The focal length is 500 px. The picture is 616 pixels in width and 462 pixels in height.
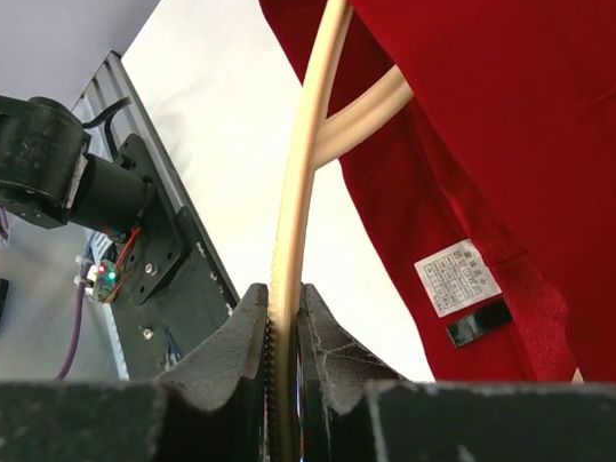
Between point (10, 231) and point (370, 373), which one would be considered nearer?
point (370, 373)

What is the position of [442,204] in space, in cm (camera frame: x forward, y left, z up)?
(25.2, -6.8, 1.3)

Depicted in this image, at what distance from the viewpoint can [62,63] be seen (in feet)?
2.10

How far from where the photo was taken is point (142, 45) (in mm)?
599

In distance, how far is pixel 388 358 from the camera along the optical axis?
0.850 feet

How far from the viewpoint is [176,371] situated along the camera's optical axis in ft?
0.27

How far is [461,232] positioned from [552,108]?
11.7 cm

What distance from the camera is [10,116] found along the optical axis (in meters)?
0.35

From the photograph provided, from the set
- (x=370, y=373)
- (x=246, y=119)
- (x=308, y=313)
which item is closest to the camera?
(x=370, y=373)

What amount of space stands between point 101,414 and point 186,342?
344 millimetres

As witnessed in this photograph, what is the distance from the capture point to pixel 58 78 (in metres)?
0.65

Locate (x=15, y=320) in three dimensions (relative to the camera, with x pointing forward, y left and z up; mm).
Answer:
(574, 351, -108)

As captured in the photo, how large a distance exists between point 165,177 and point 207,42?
14.8 centimetres

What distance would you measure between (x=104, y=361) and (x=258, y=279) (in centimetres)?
18.6

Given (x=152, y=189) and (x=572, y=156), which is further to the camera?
(x=152, y=189)

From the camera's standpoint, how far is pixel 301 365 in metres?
0.09

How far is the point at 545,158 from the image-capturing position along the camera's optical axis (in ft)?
0.45

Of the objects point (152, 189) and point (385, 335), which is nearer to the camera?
point (385, 335)

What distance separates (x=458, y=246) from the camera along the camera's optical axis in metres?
0.24

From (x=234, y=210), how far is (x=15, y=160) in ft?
0.53

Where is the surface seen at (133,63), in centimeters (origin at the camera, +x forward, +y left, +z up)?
(60.0, 21.5, 20.6)

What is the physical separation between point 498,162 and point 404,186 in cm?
12.2

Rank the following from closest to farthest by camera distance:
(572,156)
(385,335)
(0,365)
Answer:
(572,156), (385,335), (0,365)
